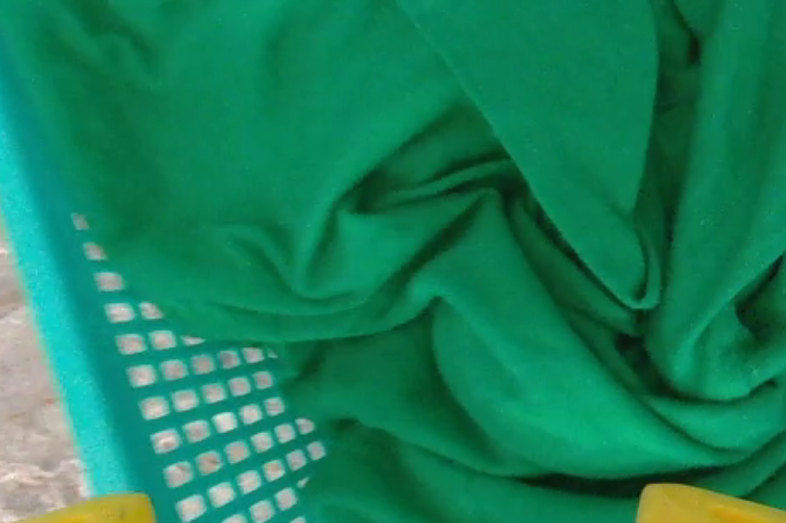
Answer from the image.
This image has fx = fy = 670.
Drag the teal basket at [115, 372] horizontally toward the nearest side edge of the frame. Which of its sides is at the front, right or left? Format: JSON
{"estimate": "left"}
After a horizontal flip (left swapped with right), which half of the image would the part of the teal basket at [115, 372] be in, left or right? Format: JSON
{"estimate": "right"}
